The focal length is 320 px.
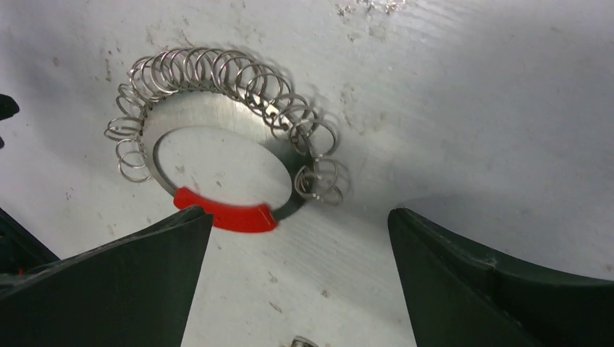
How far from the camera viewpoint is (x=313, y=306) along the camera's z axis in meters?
0.20

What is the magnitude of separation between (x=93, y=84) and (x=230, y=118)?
12.5cm

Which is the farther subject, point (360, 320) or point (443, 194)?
point (360, 320)

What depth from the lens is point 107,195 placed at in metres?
0.27

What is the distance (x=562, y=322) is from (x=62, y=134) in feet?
1.10

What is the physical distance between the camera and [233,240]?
21.1 centimetres

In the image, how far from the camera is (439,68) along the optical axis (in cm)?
12.3

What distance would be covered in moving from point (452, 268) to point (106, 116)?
24.6 cm

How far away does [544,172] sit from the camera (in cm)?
11.8

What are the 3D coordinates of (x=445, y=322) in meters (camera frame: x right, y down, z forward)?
(0.041, 0.043, 0.090)

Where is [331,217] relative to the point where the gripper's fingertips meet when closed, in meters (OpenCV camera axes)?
(0.017, 0.005, 0.020)

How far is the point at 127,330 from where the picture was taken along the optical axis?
0.08m

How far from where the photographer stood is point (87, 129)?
246mm

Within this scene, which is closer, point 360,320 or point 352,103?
point 352,103

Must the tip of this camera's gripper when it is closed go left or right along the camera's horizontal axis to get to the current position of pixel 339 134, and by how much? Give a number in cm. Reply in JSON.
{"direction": "right", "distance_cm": 2.0}

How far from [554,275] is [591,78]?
0.08 metres

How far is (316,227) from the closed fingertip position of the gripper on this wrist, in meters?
0.03

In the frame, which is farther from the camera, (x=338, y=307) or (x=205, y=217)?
(x=338, y=307)

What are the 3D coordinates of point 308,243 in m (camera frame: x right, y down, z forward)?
(0.002, 0.041, 0.182)

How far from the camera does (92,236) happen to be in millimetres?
305

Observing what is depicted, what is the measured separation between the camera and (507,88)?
4.51 inches

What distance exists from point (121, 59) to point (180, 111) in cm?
5.6

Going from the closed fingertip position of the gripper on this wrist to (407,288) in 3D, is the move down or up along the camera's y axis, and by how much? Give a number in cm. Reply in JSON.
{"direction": "down", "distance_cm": 2.7}

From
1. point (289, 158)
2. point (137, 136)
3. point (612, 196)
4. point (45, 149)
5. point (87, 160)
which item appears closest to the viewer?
point (612, 196)

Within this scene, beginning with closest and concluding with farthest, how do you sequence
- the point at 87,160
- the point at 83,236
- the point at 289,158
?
the point at 289,158 → the point at 87,160 → the point at 83,236

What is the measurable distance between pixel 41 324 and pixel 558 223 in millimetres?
161

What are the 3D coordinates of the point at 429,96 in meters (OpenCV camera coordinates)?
(0.051, -0.031, 0.128)
